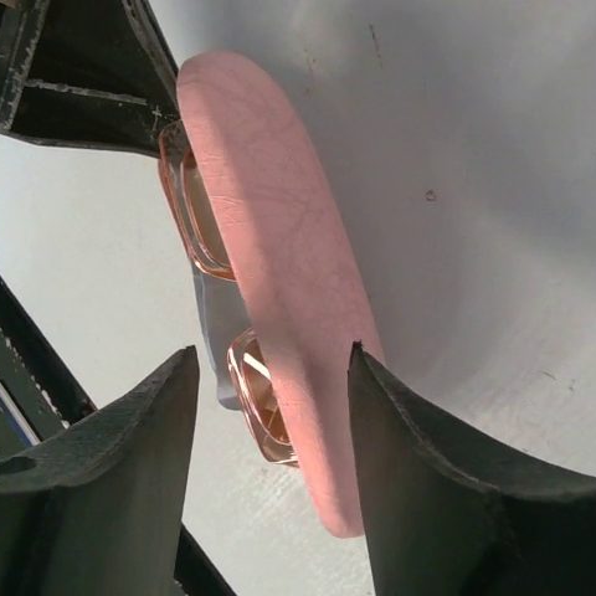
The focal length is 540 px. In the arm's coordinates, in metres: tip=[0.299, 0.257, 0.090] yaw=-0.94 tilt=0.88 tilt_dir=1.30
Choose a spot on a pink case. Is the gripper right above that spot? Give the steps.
Pink case: at (278, 217)
Where the gripper would land: (275, 357)
Error right in the picture ≈ -0.006 m
Error up in the picture ≈ 0.038 m
Picture right, in the arm's axes = (cos(yaw), sin(yaw)) = (cos(-0.94), sin(-0.94)) = (0.590, -0.808)
Picture up, in the arm's axes = (-sin(yaw), cos(yaw)) = (0.808, 0.590)
Move = error right * picture right + error up * picture up = -0.006 * (0.590, -0.808) + 0.038 * (0.808, 0.590) = (0.027, 0.027) m
New position = tip + move = (0.299, 0.257) + (0.027, 0.027) = (0.326, 0.284) m
Distance to move = sqrt(0.027^2 + 0.027^2) = 0.038 m
Lined up (within 0.02 m)? 0.038 >= 0.02, so no
